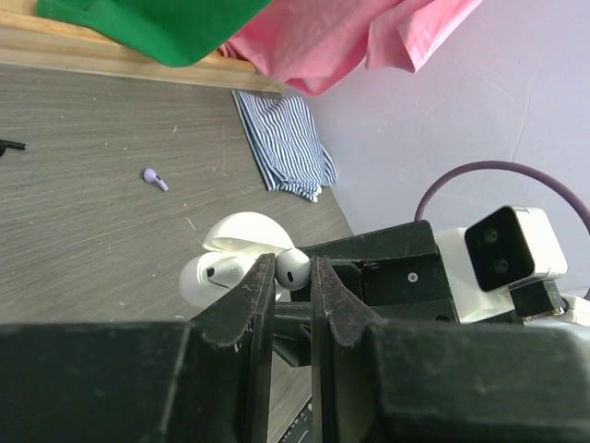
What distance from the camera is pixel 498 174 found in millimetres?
647

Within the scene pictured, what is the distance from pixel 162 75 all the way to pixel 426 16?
34.7 centimetres

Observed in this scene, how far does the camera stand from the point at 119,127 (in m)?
0.410

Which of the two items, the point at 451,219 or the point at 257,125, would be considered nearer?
the point at 257,125

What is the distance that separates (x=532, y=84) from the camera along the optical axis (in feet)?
1.938

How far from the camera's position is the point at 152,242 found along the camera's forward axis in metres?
0.383

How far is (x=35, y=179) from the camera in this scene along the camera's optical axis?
318 millimetres

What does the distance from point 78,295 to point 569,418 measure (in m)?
0.350

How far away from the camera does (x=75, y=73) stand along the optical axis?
15.52 inches

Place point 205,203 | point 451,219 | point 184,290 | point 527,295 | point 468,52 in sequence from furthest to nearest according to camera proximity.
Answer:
point 451,219 → point 468,52 → point 205,203 → point 527,295 → point 184,290

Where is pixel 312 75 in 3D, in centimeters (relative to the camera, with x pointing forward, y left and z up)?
(58.8, -2.9, 24.0)

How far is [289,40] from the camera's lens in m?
0.571

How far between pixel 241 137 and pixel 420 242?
0.435 metres

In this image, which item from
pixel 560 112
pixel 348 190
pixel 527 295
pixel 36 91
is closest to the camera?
pixel 527 295

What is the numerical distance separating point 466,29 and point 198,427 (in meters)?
0.749

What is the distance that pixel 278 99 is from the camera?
708 mm

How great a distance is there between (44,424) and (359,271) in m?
0.199

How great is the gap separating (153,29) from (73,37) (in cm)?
10.4

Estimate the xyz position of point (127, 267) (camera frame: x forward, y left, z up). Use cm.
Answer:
(35.1, 16.3, -4.3)

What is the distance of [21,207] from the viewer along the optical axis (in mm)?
301

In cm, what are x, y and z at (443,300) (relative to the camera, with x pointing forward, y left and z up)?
(19.3, -8.0, -4.2)

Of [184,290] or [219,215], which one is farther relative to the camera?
[219,215]

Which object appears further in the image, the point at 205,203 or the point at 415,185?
the point at 415,185
